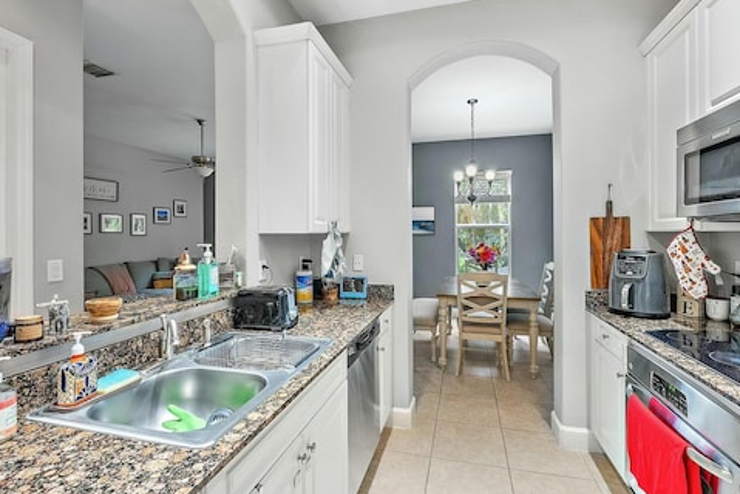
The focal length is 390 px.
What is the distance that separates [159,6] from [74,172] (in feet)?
3.98

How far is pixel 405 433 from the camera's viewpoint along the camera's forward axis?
2631 millimetres

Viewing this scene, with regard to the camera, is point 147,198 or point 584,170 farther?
point 147,198

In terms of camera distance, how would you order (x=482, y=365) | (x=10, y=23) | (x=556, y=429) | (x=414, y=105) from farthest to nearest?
(x=414, y=105)
(x=482, y=365)
(x=556, y=429)
(x=10, y=23)

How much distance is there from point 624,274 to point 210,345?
2.08 metres

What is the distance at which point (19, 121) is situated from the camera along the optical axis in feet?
6.63

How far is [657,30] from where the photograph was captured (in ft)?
6.81

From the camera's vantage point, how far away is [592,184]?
2.37 m

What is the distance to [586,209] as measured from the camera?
238cm

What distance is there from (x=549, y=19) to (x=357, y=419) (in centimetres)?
258

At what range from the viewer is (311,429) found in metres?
1.31

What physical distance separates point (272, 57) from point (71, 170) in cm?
138

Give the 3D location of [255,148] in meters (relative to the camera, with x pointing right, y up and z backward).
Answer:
(-0.62, 0.53, -2.11)

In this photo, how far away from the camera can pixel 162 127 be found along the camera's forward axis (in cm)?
516

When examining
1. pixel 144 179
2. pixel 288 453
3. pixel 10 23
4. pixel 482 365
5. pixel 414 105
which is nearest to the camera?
pixel 288 453

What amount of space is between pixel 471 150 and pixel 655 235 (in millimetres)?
4005

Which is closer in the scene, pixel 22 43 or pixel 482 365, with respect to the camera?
pixel 22 43

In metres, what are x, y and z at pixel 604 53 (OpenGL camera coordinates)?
(1.42, 1.18, -2.34)

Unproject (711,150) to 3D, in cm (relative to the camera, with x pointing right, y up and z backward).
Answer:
(141, 40, -160)

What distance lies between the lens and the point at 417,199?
632 cm

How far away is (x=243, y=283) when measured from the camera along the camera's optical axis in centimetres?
204

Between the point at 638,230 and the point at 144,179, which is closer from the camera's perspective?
the point at 638,230

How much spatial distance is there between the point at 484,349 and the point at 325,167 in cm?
310
